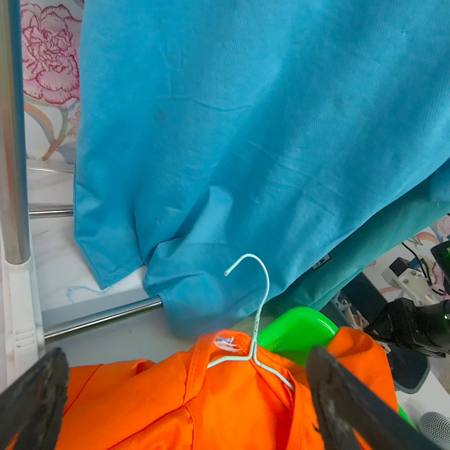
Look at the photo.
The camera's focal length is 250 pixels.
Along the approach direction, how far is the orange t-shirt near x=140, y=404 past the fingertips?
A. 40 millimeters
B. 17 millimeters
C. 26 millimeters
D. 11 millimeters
A.
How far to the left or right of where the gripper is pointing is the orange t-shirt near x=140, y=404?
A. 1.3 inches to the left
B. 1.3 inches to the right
A.
